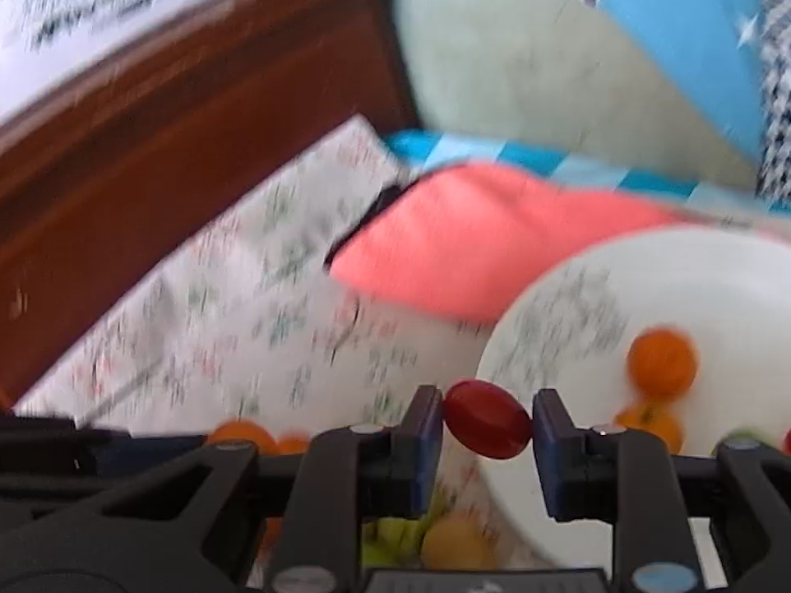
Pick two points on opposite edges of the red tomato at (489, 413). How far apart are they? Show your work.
Real span ≈ 1.5 cm
Edges: (467, 447), (505, 391)
Span in the image = √((505 − 467)² + (447 − 391)²) = 68 px
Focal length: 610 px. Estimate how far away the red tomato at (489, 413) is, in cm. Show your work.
Distance = focal length × real span ÷ span in the image = 610 × 1.5 ÷ 68 = 13.5 cm
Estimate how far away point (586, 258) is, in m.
0.330
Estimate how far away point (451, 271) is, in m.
0.353
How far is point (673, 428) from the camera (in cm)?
23.1
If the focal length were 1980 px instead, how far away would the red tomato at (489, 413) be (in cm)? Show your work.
Distance = focal length × real span ÷ span in the image = 1980 × 1.5 ÷ 68 = 43.7 cm
